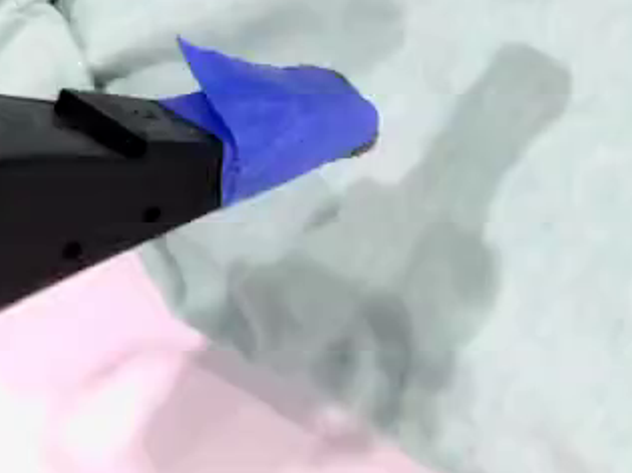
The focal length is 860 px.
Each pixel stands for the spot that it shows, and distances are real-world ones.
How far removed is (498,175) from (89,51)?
0.349ft

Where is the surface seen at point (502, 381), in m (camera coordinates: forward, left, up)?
(0.143, -0.031, -0.026)

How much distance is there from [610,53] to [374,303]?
0.06 meters

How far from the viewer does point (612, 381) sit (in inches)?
5.20

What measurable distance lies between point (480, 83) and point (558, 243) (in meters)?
0.03

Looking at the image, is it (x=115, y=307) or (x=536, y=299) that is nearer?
(x=536, y=299)

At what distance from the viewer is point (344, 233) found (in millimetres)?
163

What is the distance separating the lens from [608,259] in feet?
0.43

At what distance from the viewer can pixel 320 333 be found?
6.42 inches

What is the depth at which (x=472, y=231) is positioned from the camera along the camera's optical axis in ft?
0.48

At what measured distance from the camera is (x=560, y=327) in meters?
0.14

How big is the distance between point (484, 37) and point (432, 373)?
65mm

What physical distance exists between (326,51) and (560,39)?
0.161 feet

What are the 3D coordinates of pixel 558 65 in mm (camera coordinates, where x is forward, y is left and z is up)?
(138, -40, 32)

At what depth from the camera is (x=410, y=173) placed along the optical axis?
155 mm

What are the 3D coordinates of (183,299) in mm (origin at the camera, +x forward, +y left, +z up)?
(181, 26, -13)

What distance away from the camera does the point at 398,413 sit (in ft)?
0.50

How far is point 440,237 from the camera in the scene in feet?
0.49

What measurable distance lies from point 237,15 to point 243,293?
6.3 centimetres
